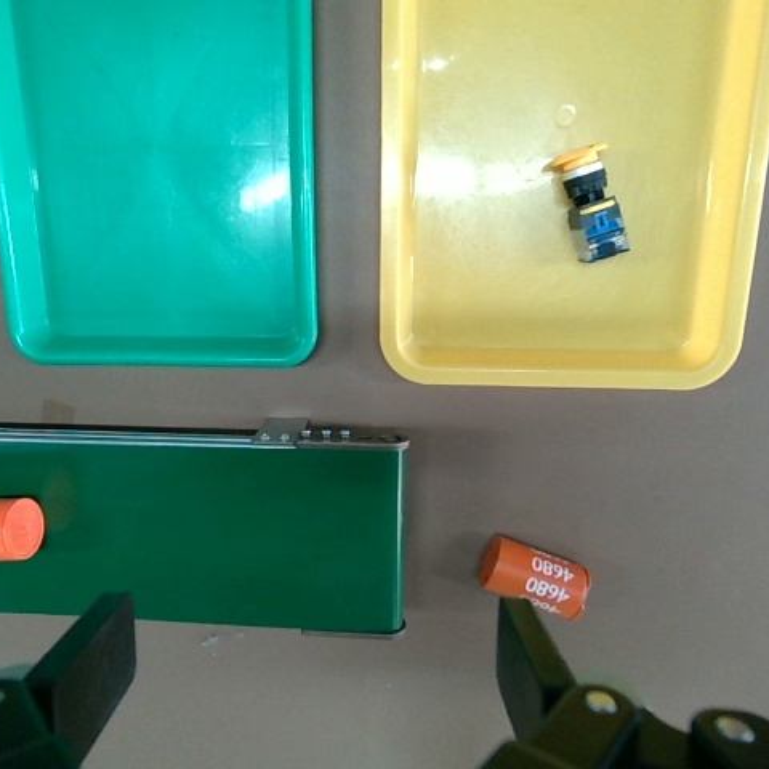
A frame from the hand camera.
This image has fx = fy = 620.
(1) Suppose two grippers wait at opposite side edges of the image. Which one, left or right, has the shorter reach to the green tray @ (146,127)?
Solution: left
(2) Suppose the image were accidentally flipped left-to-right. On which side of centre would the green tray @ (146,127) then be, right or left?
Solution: right
